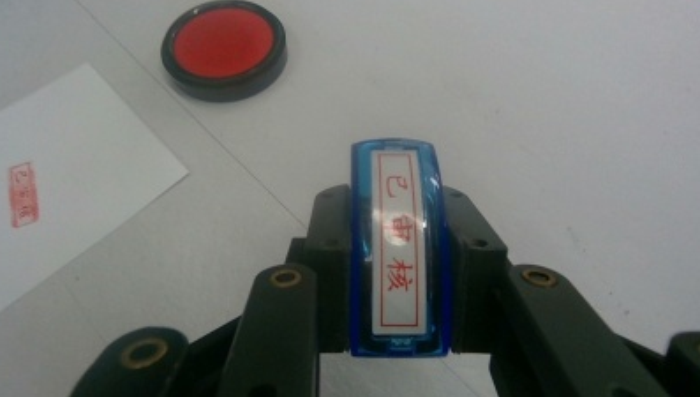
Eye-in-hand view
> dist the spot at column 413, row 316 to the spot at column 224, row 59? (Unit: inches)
7.1 inches
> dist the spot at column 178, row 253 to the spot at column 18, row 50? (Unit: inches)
6.9 inches
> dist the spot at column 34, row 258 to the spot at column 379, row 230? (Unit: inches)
6.8 inches
